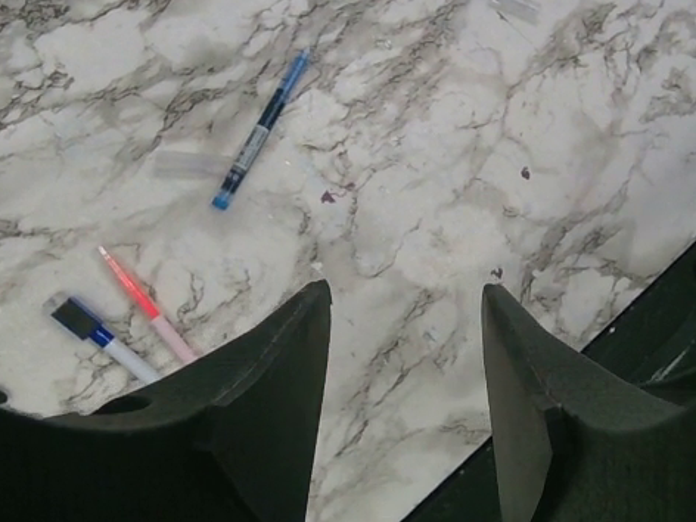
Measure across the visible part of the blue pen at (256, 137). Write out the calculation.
Real size ≈ 11.6 cm
Edges: (218, 207), (305, 51)
Apparent size = sqrt((305 - 218)^2 + (207 - 51)^2) = 179 px
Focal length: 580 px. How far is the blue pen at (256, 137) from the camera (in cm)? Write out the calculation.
Depth = focal length * real size / apparent size = 580 * 11.6 / 179 = 37.6 cm
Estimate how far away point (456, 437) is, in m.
0.412
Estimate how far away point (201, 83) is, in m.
0.361
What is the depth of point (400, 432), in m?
0.397
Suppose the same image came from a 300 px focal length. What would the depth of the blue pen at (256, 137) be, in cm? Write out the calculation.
Depth = focal length * real size / apparent size = 300 * 11.6 / 179 = 19.4 cm
